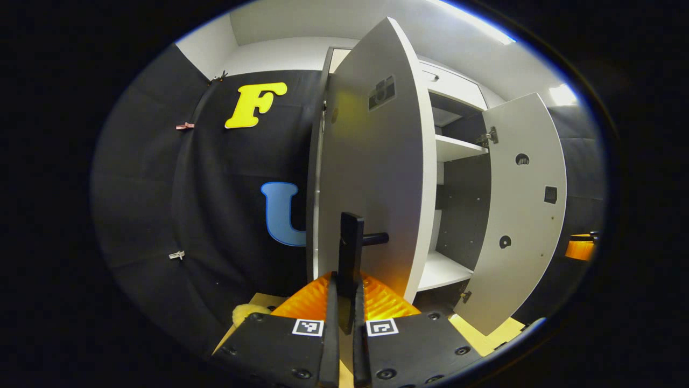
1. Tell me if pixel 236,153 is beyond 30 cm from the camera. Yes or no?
yes
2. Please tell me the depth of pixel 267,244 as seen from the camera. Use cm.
roughly 73.4 cm
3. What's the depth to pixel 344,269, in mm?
roughly 113 mm
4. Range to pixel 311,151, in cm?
roughly 32.6 cm
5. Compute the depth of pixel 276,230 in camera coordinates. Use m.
roughly 0.737 m
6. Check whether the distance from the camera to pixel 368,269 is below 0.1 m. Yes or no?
no
